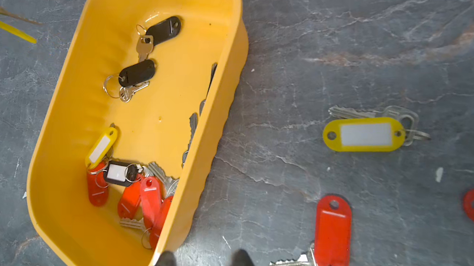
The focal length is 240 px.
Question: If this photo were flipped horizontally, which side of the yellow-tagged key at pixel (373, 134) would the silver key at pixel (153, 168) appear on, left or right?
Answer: right

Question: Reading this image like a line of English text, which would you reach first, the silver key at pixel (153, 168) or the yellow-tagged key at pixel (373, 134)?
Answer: the silver key

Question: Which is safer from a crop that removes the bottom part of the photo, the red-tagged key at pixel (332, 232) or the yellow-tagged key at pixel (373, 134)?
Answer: the yellow-tagged key

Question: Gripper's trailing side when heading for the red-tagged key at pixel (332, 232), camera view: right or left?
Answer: left

